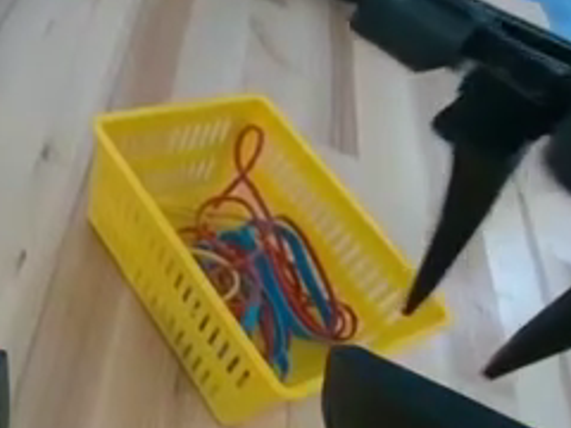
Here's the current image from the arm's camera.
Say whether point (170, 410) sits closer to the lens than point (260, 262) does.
yes
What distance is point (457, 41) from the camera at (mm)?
244
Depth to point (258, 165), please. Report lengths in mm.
422
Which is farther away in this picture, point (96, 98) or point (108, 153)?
point (96, 98)
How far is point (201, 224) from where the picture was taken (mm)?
402
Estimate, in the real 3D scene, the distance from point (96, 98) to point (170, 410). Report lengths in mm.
203
